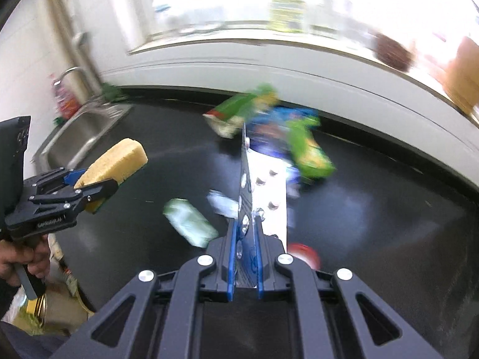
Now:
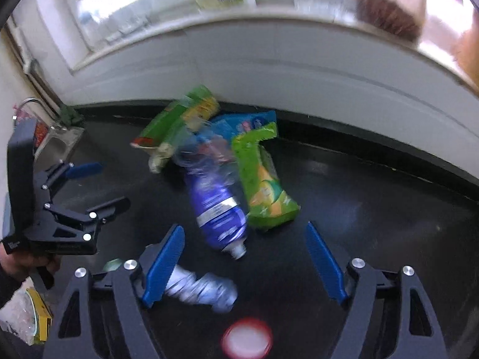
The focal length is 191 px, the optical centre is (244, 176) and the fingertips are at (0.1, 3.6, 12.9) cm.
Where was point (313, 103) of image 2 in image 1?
[343, 108]
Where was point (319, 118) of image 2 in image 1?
[347, 119]
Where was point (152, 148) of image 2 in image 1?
[222, 120]
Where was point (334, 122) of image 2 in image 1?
[357, 123]
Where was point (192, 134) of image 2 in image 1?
[256, 115]
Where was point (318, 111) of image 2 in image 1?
[346, 114]
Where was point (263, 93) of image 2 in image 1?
[310, 96]
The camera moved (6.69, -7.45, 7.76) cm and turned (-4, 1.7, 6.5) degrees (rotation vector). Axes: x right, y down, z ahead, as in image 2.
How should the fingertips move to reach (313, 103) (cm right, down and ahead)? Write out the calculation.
Match in image 1: (343, 108)
Lens distortion: too large to triangulate
Estimated depth: about 21.7 cm
Right of the camera: about 8.6 cm
Down from the camera: about -9.2 cm
Offset = (right, down, depth) - fingertips = (8.6, -9.2, 21.7) - (0.1, 3.6, 12.9) = (8.5, -12.8, 8.8) cm
Between the fingers? no
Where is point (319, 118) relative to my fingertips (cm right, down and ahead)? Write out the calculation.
Match in image 1: (347, 119)
Lens distortion: too large to triangulate
Estimated depth: about 23.1 cm
Right of the camera: about 9.9 cm
Down from the camera: about -7.7 cm
Offset = (right, down, depth) - fingertips = (9.9, -7.7, 23.1) - (0.1, 3.6, 12.9) = (9.8, -11.3, 10.2) cm
Between the fingers? no
